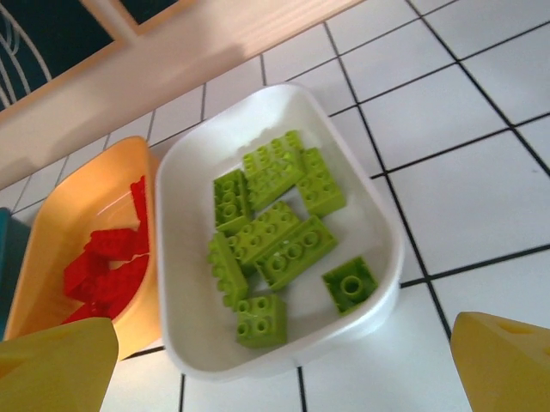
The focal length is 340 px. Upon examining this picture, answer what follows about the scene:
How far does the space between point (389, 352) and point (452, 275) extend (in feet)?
0.215

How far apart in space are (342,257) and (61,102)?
0.533m

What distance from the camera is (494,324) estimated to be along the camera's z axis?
0.263 ft

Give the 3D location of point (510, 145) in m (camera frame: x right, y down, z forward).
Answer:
(0.179, -0.049, 0.254)

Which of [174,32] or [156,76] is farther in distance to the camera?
[156,76]

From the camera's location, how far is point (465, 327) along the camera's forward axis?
8.7 cm

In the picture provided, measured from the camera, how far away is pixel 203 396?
9.99 inches

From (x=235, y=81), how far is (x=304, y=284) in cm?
34.6

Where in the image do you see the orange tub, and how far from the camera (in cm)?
[77, 206], 42.6 cm

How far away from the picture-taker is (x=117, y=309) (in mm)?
296

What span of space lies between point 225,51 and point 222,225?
1.056 feet

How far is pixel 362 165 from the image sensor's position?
1.006 feet

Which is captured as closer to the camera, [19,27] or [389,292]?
[389,292]

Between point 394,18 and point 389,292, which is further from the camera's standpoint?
point 394,18

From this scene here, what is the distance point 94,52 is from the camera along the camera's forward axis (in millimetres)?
491

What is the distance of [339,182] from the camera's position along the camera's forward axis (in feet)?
0.970

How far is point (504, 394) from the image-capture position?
7.3cm

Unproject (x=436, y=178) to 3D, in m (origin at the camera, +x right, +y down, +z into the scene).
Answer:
(0.128, -0.025, 0.267)

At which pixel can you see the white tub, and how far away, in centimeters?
(189,257), 29.4 centimeters
